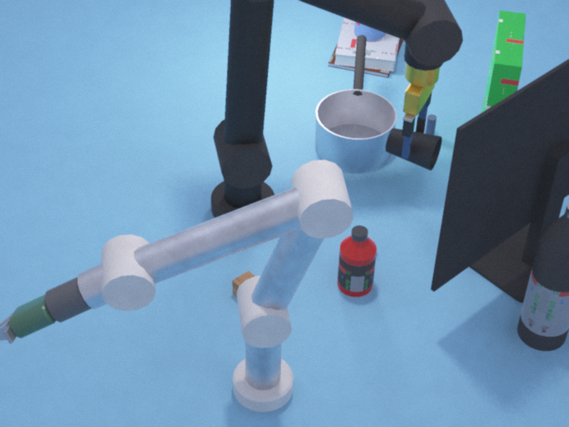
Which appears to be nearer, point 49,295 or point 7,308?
point 49,295

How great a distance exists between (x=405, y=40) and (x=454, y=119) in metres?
0.494

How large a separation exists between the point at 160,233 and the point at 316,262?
1.033ft

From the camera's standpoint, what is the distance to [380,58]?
2.521 meters

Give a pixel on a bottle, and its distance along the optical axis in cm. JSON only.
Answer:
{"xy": [356, 263], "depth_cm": 196.7}

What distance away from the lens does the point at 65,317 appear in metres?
1.643

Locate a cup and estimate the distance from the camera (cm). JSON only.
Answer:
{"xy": [420, 147], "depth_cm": 213.4}

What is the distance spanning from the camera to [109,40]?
8.597 feet

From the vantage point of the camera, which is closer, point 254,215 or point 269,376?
point 254,215

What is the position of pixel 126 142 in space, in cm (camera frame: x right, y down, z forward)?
(-34.1, -15.3, 234.3)

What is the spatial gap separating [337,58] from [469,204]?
832 mm

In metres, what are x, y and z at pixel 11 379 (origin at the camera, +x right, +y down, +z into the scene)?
(-0.470, 0.286, 1.873)

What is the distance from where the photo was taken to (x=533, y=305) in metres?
1.886

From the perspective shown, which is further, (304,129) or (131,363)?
(304,129)

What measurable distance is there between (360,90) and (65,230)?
69.3 cm

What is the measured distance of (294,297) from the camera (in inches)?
79.69

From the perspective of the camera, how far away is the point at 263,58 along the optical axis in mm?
1915

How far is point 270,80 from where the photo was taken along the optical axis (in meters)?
2.515

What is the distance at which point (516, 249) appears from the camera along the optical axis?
2114mm
